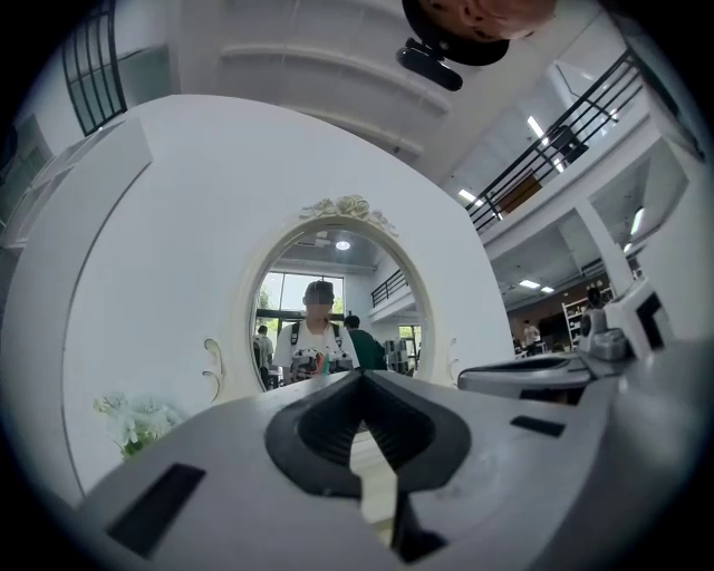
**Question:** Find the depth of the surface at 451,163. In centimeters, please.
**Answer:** about 334.1 cm

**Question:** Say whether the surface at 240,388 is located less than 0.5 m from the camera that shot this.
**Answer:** yes

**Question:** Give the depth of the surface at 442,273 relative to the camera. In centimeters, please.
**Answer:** about 56.8 cm

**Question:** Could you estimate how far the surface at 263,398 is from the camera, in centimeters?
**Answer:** about 6.5 cm

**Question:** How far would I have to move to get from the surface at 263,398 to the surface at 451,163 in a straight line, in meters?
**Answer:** about 5.121 m

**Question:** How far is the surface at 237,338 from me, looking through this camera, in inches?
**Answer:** about 10.8 in

